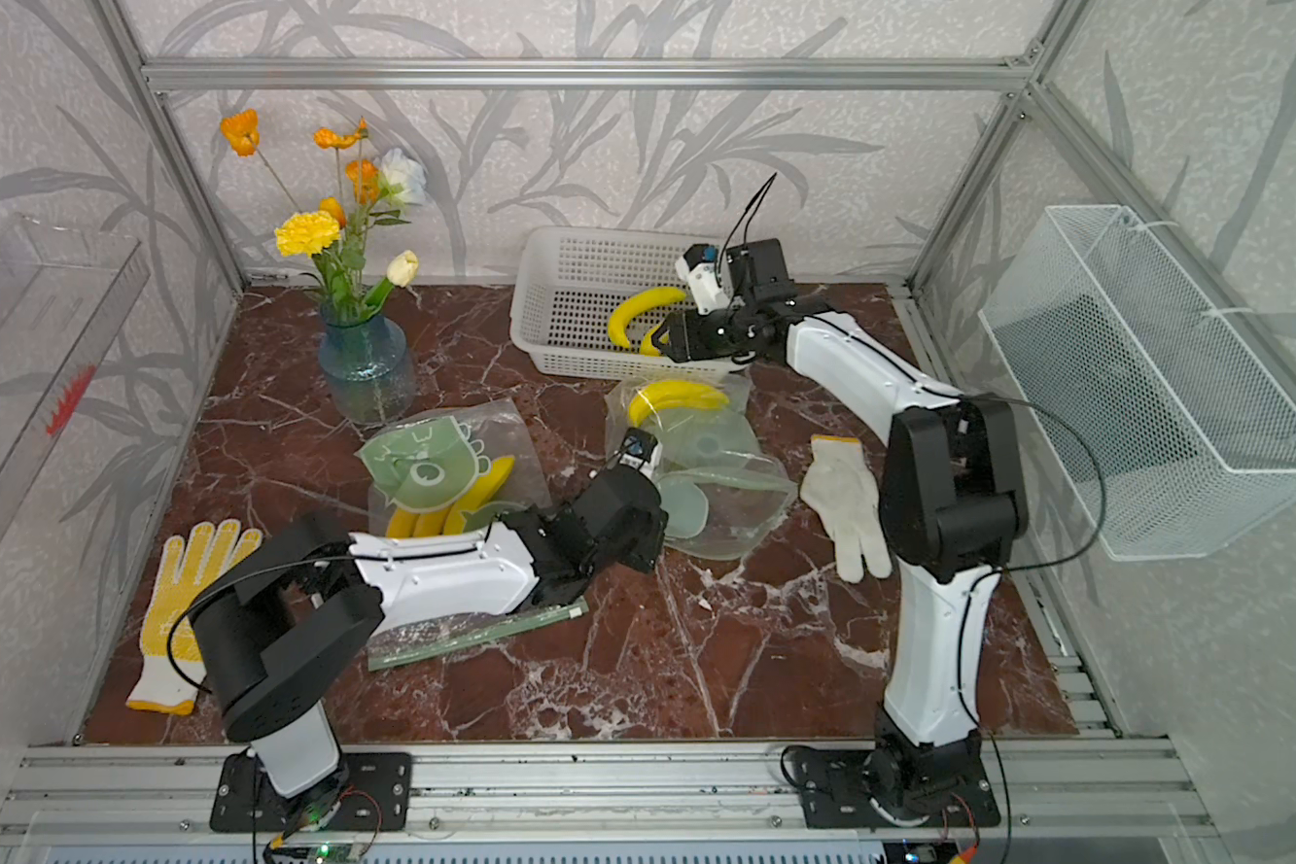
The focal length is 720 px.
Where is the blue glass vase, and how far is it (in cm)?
(367, 365), 97.1 cm
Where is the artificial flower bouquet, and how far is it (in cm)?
(347, 295), 95.6 cm
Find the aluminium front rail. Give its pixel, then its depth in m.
(164, 792), 0.765 m
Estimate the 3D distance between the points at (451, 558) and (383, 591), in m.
0.080
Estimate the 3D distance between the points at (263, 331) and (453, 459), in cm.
43.8
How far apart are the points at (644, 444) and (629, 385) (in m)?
0.265
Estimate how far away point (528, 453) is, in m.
1.011
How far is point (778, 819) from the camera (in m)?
0.732
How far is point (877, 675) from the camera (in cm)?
83.1
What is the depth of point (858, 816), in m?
0.731
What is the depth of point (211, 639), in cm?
47.1
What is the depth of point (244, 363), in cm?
112.9
